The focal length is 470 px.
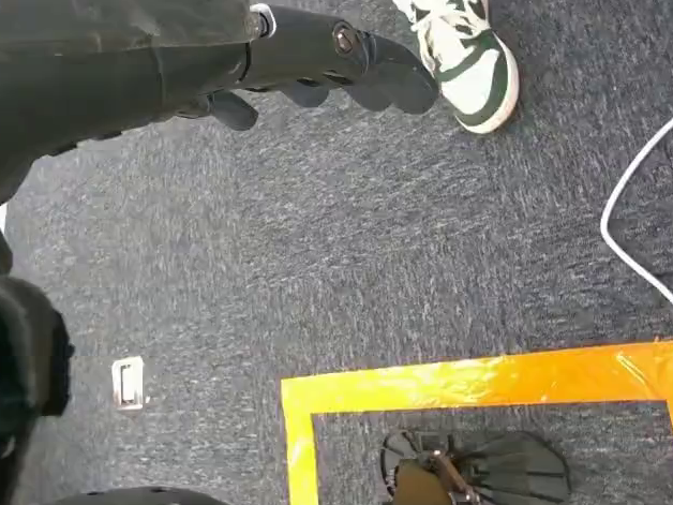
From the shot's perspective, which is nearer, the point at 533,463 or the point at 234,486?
the point at 533,463

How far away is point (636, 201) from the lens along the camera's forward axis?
0.538 m

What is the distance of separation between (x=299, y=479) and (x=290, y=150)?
1.877 ft

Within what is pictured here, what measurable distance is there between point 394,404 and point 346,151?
41.3 centimetres

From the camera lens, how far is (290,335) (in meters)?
0.804

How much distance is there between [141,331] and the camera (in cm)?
107.7

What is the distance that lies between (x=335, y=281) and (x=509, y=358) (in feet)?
0.956

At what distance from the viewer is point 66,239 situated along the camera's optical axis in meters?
1.354

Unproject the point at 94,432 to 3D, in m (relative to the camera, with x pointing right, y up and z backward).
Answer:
(-0.620, -0.462, -1.161)

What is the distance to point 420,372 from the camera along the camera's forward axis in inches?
25.68

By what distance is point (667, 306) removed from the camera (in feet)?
1.661

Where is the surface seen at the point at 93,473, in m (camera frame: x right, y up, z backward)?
(-0.616, -0.560, -1.146)

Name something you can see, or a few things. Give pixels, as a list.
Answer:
- white cable (647,276)

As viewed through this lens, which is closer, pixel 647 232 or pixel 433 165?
pixel 647 232

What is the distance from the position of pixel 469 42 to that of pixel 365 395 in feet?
1.653

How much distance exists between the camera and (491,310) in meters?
0.612

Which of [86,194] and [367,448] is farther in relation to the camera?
[86,194]

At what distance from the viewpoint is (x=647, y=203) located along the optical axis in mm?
531
